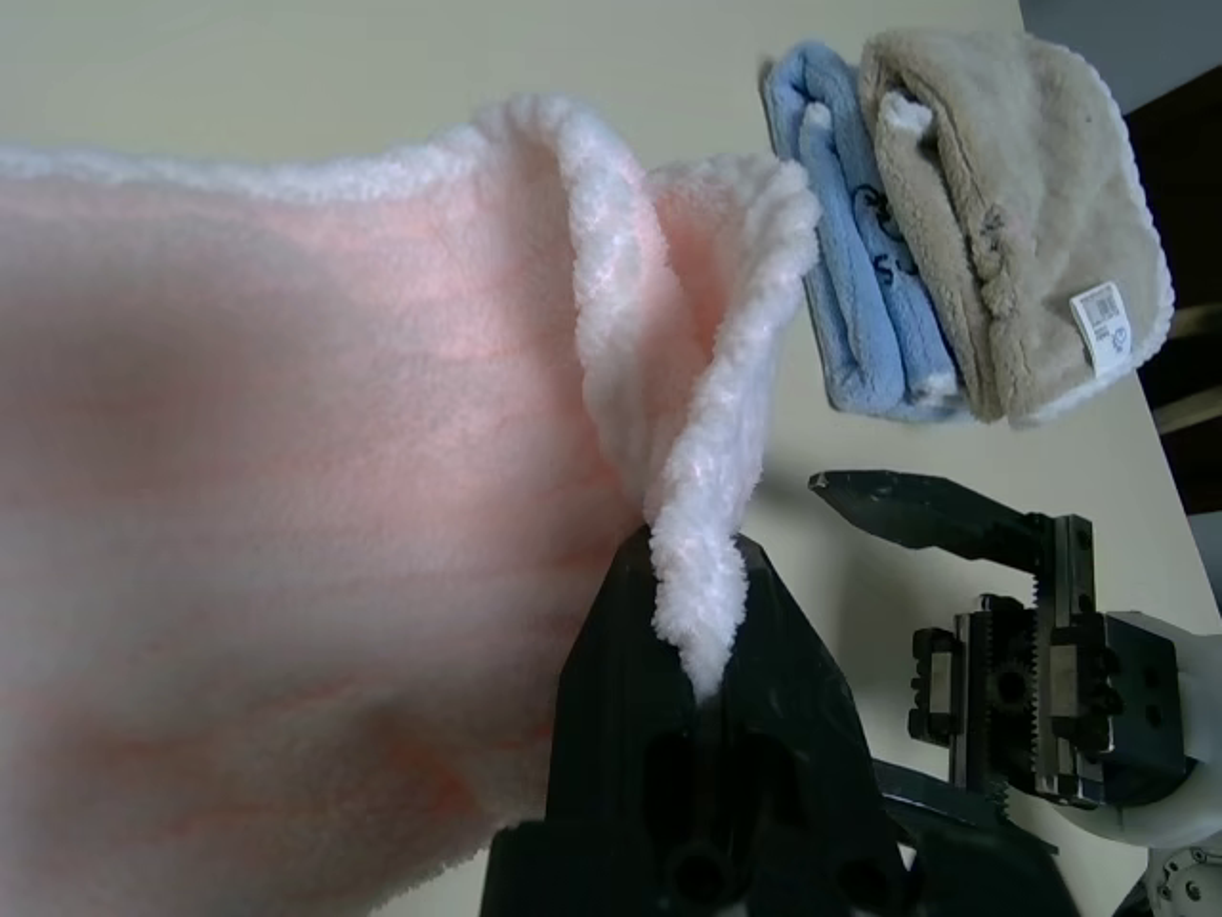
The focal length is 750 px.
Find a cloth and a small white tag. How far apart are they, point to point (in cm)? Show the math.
Cloth: pixel (1003, 151), depth ≈ 29.1 cm
Small white tag: pixel (1100, 316), depth ≈ 29.3 cm
Gap in the image plane ≈ 7.5 cm
Depth gap = 29.3 − 29.1 = 0.2 cm
Straight-line distance = √(gap in the image plane² + depth gap²) = √(7.5² + 0.2²) = 7.5 cm
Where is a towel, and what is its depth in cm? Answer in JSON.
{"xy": [346, 419], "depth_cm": 14.6}
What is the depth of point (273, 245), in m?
0.15
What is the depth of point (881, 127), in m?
0.29
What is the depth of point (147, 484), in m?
0.13
